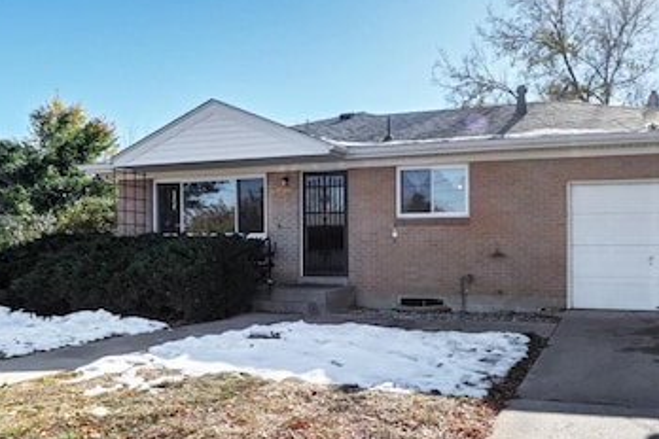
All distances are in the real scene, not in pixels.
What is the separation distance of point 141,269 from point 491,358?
583 cm

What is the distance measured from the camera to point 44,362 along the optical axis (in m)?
6.55

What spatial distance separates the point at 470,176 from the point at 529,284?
208 centimetres

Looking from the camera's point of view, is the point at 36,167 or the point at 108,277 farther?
the point at 36,167

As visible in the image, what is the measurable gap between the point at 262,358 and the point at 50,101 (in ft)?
78.2

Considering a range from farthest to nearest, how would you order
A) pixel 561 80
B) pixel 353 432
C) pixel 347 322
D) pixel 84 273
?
pixel 561 80 → pixel 84 273 → pixel 347 322 → pixel 353 432

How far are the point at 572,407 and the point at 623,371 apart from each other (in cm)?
125

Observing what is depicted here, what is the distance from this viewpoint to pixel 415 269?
10018mm

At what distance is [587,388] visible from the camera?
4.59 m

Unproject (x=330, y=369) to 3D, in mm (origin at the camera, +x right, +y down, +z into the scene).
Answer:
(34, 1430, 5454)

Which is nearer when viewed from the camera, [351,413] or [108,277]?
[351,413]

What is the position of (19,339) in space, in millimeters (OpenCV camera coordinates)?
(-3898, 1548, 7931)

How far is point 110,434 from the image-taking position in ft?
13.0

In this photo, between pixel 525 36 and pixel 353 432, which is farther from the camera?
pixel 525 36

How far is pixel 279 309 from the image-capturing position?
33.7ft

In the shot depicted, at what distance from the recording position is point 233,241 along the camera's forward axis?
395 inches

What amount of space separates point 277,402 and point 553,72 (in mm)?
22125

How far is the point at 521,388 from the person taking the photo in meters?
4.71

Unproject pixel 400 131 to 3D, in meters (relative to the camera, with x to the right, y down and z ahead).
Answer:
(1.48, -1.78, 11.51)

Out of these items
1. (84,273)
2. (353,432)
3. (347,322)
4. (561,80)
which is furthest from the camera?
(561,80)

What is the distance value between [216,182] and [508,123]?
6062 mm

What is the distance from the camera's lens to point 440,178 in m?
9.95

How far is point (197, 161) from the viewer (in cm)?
1132
